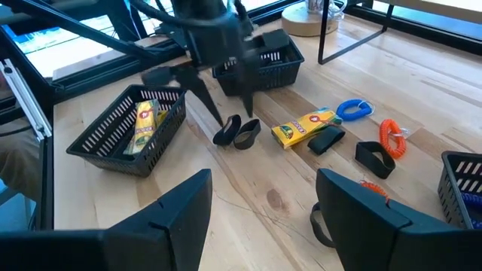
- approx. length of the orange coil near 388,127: 5.3 cm
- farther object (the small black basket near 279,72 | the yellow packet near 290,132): the small black basket
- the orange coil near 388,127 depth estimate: 34.2 cm
